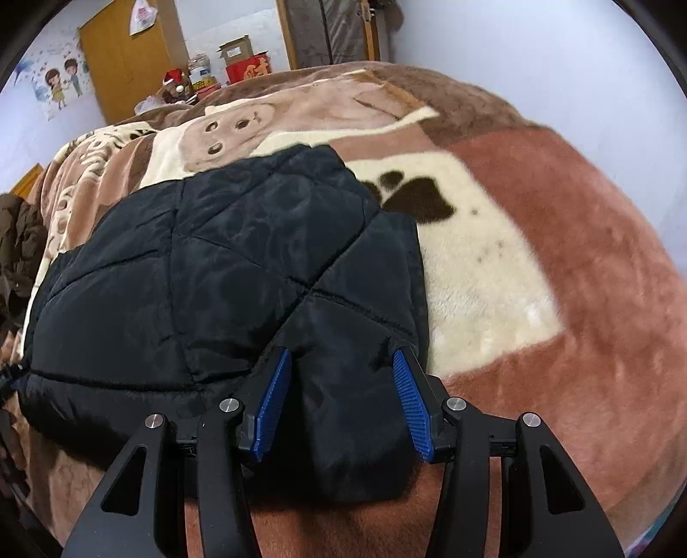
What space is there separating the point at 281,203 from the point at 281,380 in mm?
108

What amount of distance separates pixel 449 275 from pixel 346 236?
0.325ft

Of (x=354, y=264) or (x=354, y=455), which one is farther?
(x=354, y=264)

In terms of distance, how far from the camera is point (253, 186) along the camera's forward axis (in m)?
0.166

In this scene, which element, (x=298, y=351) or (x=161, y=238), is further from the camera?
(x=161, y=238)

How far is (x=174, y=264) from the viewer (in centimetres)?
13.2

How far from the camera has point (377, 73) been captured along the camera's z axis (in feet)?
2.064

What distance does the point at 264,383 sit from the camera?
0.277 ft

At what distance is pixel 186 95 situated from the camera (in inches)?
55.48

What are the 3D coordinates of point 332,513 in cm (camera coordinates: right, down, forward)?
(-0.5, 13.2, 11.3)

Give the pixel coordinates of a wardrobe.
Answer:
[128,56]

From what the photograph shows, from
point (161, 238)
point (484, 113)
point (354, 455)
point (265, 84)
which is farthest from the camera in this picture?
point (265, 84)

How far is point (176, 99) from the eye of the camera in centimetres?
133.2

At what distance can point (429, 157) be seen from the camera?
286mm

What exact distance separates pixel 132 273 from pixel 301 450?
14.2cm

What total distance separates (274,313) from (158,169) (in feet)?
1.887

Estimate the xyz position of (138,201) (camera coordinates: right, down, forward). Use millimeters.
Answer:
(-186, -80, 178)

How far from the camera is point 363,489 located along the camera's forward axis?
9.4 centimetres
